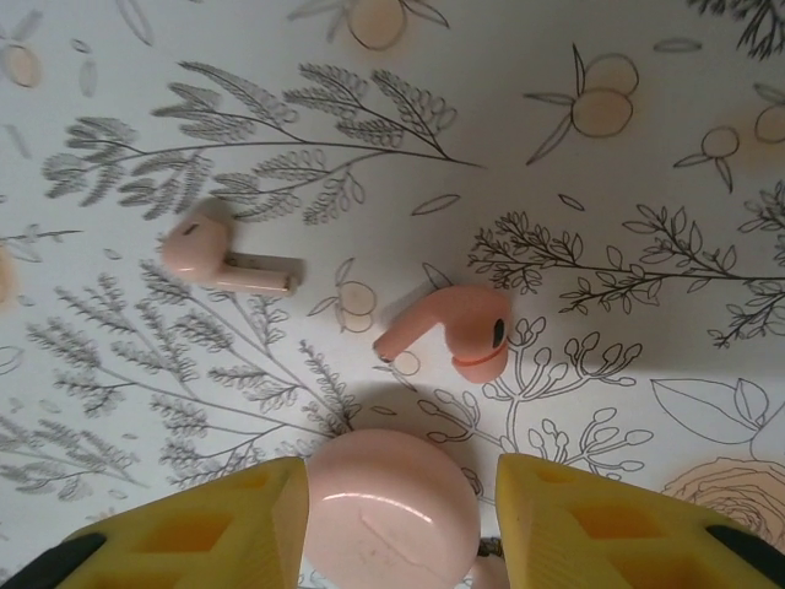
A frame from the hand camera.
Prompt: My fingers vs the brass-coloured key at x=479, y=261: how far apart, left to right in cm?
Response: I can't spot any brass-coloured key.

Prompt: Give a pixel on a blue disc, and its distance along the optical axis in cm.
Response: I can't answer that: there isn't a blue disc in the photo.

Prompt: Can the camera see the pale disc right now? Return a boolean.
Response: true

